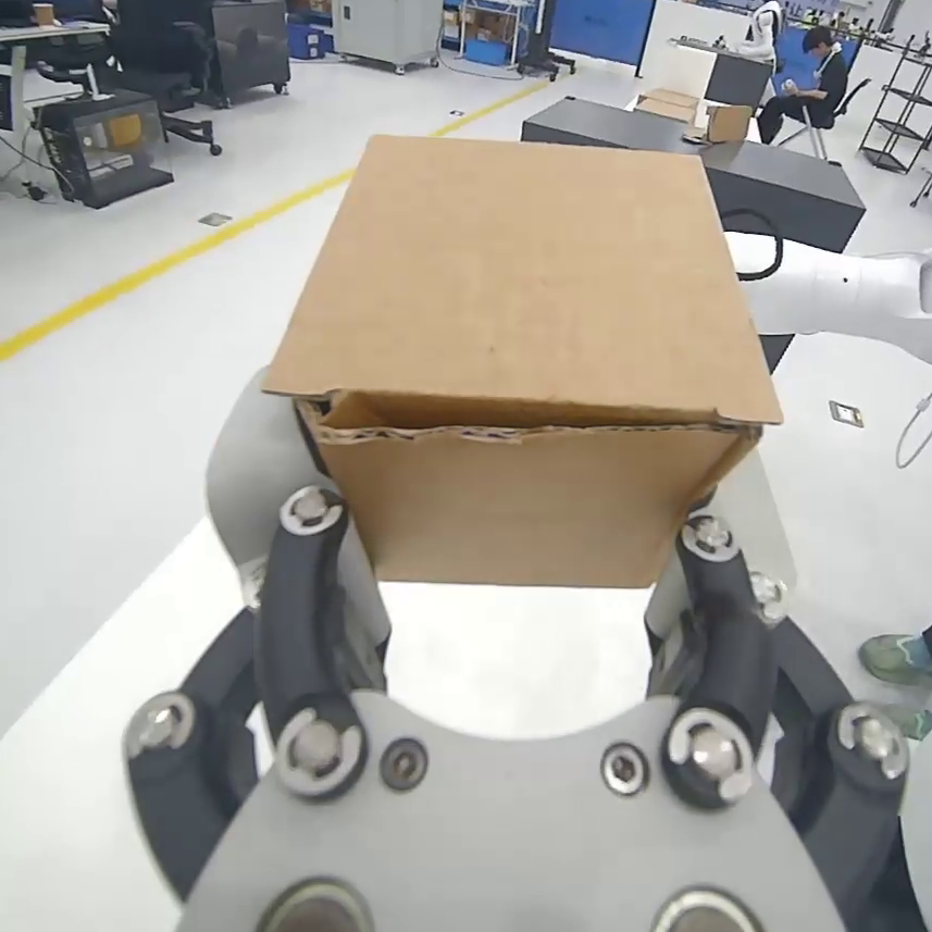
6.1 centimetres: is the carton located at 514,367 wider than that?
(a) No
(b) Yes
b
